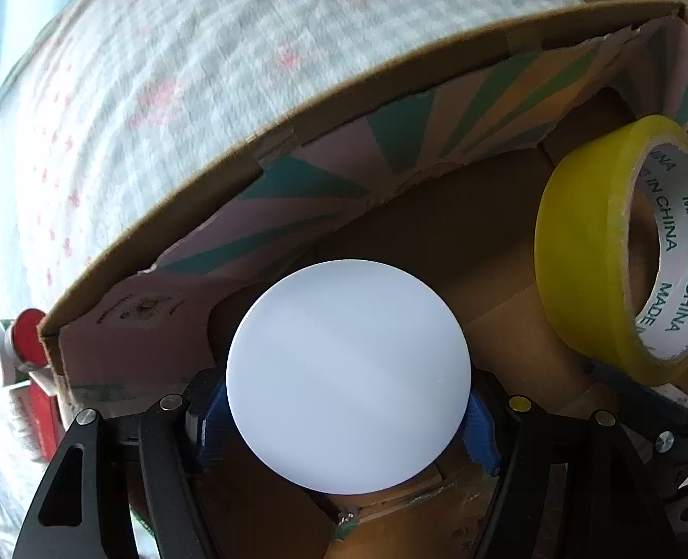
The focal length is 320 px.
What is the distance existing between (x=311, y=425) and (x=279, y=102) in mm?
164

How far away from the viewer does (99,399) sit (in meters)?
0.085

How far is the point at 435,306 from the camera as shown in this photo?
8.1cm

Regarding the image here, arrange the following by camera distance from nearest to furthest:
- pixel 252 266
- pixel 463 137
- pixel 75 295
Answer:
1. pixel 75 295
2. pixel 463 137
3. pixel 252 266

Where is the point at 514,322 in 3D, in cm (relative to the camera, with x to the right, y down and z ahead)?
(8.7, 2.3, 14.5)

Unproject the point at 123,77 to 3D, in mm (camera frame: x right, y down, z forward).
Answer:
(-181, -162, 171)

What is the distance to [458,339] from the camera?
79 millimetres

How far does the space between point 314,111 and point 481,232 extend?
11.4 centimetres

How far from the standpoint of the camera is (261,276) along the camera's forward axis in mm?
140

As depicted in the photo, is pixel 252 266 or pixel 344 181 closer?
pixel 344 181

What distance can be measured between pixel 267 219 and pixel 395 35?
149 millimetres

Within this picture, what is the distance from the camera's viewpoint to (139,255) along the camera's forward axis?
0.072 metres

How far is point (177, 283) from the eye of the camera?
0.097m

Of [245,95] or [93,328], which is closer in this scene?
[93,328]

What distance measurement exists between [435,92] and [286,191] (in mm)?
47

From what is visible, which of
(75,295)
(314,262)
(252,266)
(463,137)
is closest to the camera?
(75,295)

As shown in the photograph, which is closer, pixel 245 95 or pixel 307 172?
pixel 307 172

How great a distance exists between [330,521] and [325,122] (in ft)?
0.665

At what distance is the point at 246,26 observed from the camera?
15.7cm

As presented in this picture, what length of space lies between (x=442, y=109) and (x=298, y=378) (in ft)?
0.262

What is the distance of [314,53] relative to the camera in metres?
0.154

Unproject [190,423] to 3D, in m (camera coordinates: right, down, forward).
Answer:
(-0.039, 0.038, 0.069)

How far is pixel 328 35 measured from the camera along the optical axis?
5.98 inches
